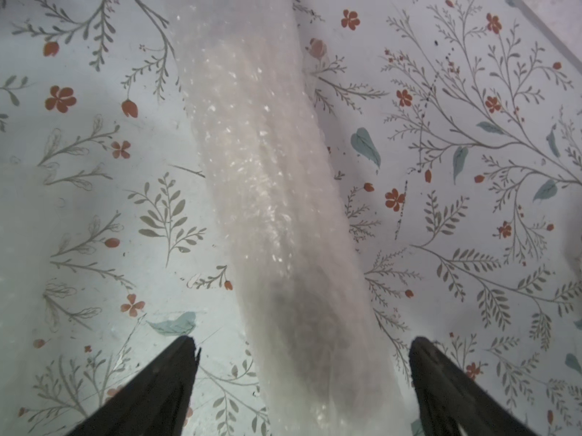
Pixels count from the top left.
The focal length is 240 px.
[request] Given the wrist camera frame, should the end effector be moved up or down to point directly at the bubble wrap located at [331, 391]? Tell me briefly.
[reply] Needs to go down.
[request] Looking at the gripper, is the bubble wrap located at [331, 391] off to its left or its right? Tell me briefly.
[reply] I'm going with right.
[request] How far is the bubble wrap located at [331, 391] from me, looking through this camera? Tell me briefly.
[reply] Approximately 4.3in.
